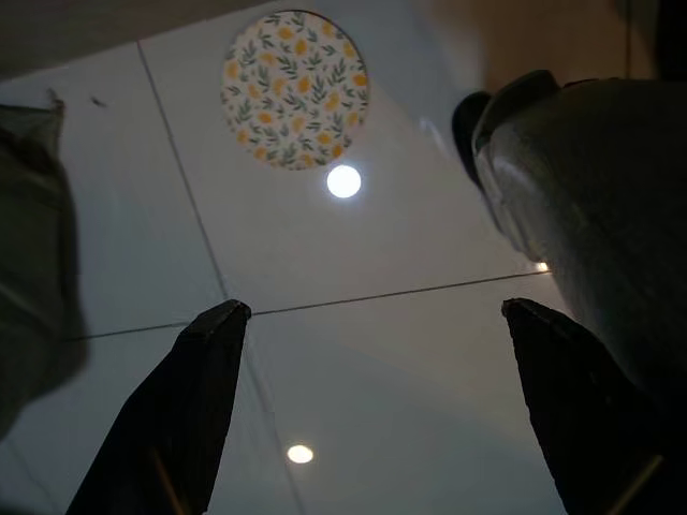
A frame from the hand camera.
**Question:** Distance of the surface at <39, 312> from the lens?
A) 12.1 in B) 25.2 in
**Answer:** B

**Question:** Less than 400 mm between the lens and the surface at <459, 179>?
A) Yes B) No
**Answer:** B

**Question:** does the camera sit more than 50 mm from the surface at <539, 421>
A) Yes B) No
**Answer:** A

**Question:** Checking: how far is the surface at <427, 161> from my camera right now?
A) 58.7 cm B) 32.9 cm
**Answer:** A

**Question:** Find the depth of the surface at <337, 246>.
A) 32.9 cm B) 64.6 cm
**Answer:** B

